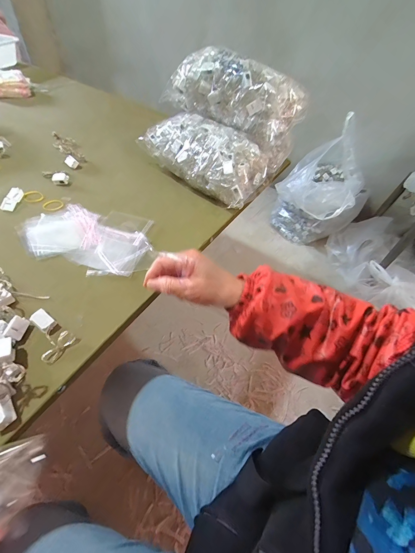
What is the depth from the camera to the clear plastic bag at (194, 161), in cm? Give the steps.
Opposite edges: (153, 125), (262, 185)
Actual span parallel to the image plane ≈ 25.8 cm
Span in the image = √((262 − 153)² + (185 − 125)²) = 124 px
Focal length ≈ 270 px
Distance from the camera = focal length × actual span / span in the image = 270 × 25.8 / 124 = 56.2 cm
